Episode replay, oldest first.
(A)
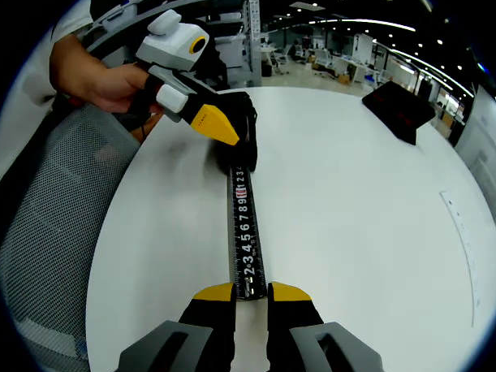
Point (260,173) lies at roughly 20.9 centimetres from the camera.
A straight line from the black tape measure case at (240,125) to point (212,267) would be 15.2 centimetres long.
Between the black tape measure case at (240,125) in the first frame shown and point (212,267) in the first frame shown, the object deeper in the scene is the black tape measure case at (240,125) in the first frame shown.
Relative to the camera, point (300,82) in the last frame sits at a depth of 263.7 centimetres.
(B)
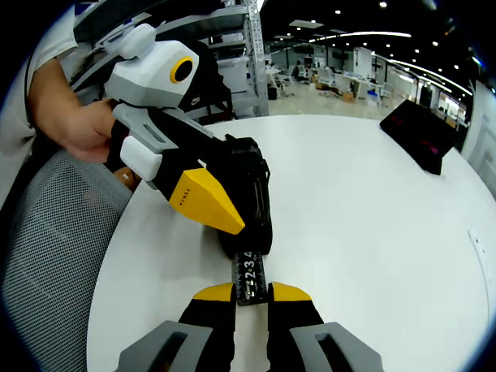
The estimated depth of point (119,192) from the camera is 24.4 centimetres.
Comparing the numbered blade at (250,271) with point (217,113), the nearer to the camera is the numbered blade at (250,271).
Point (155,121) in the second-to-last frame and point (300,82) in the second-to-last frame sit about 284.1 centimetres from each other.
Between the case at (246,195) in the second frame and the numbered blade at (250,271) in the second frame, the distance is 5.9 centimetres.
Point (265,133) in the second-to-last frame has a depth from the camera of 26.6 centimetres.
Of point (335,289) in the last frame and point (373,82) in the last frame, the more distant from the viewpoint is point (373,82) in the last frame.
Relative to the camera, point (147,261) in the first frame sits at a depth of 14.1 centimetres.
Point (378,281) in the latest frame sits 10.5 centimetres from the camera.
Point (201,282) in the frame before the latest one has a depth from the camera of 12.9 centimetres.
